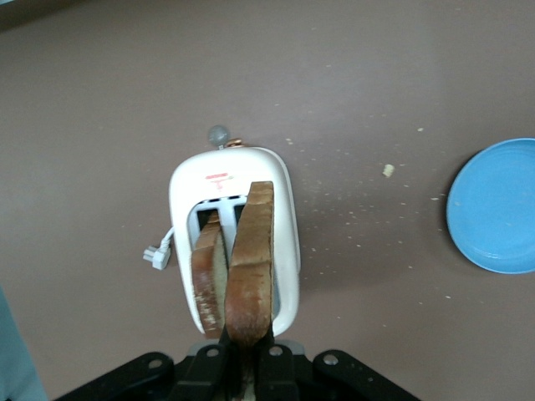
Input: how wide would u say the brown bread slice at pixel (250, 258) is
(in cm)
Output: 1.7 cm
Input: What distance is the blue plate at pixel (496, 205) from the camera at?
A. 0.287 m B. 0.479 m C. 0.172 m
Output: B. 0.479 m
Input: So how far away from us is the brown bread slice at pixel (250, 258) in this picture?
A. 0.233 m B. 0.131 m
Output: B. 0.131 m
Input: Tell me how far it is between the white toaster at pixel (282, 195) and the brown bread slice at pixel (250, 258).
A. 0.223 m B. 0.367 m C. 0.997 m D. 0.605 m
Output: A. 0.223 m
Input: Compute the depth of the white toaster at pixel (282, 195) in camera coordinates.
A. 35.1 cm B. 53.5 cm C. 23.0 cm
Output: A. 35.1 cm
